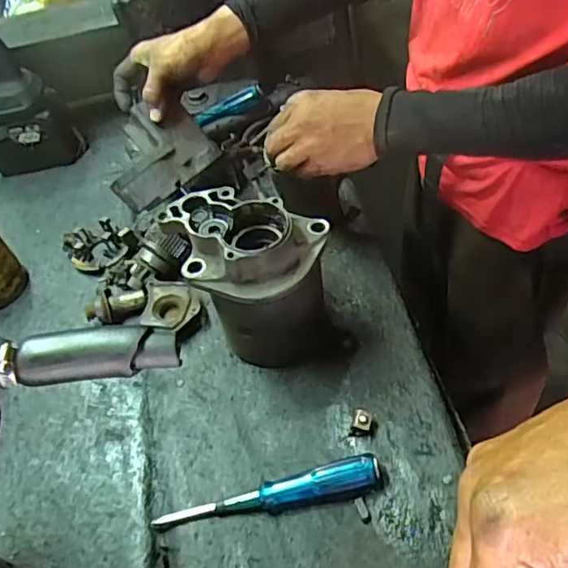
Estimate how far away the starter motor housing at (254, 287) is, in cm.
55.4
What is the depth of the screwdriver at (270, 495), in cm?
48.9
